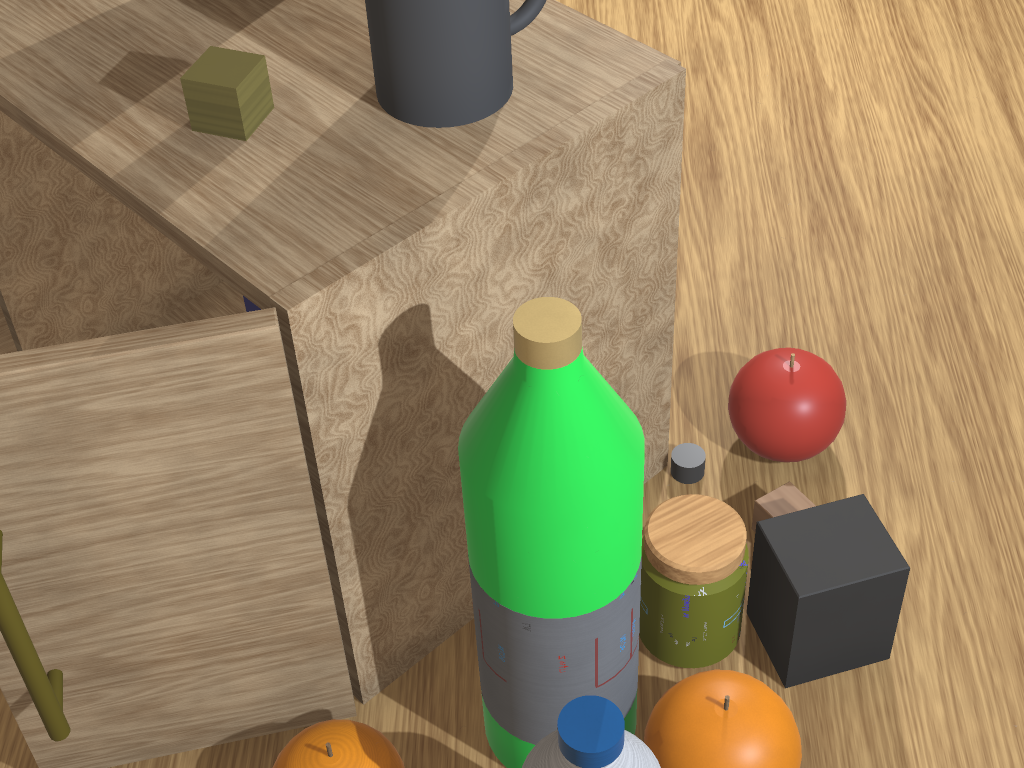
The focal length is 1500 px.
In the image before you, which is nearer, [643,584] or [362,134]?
[362,134]

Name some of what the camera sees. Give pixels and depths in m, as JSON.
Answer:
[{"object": "cube", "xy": [227, 93], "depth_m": 0.745}, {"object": "cap", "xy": [688, 463], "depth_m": 0.988}]

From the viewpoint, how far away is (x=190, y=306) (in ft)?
3.694

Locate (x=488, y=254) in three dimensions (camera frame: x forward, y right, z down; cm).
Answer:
(75.2, -1.2, -6.5)

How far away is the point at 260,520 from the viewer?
0.744 metres

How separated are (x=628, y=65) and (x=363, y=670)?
371mm

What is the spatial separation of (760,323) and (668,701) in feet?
1.269

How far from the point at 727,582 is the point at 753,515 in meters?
0.124

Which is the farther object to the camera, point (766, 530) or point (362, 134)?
point (766, 530)

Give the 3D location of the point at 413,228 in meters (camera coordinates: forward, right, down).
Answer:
(0.706, -0.046, -0.073)

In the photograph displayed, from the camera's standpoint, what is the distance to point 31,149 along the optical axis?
96.6cm

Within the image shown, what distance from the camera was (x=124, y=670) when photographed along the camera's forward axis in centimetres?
80.1

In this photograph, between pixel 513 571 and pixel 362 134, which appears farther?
pixel 362 134

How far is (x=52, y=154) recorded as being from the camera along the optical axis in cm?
97.9

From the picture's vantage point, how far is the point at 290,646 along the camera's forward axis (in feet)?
2.682

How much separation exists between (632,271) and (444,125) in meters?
0.154

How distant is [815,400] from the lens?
0.960m

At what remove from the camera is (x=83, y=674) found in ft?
2.611
